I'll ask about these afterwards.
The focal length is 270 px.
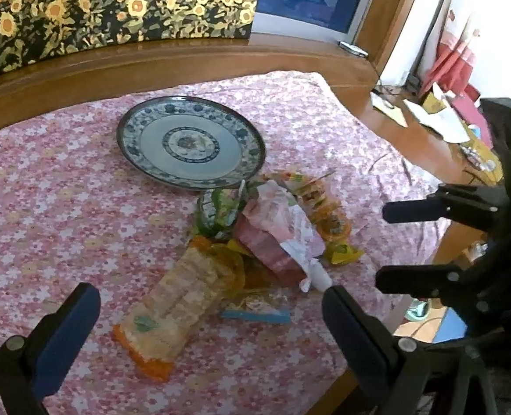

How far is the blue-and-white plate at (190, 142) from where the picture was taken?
0.307 m
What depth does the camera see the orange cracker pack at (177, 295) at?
0.168 m
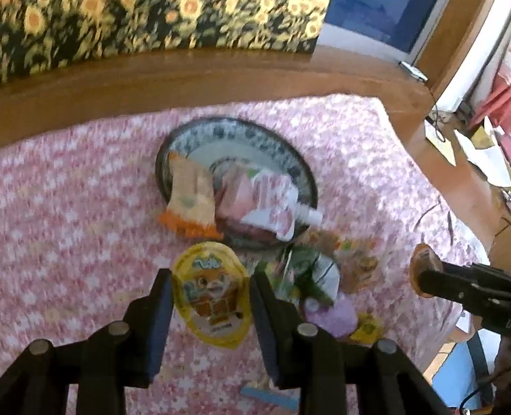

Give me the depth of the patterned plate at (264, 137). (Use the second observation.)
0.329 m
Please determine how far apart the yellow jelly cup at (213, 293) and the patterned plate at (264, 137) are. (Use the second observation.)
0.252 m
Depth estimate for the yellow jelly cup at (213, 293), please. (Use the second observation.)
0.112 m
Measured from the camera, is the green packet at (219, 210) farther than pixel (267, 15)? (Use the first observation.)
No
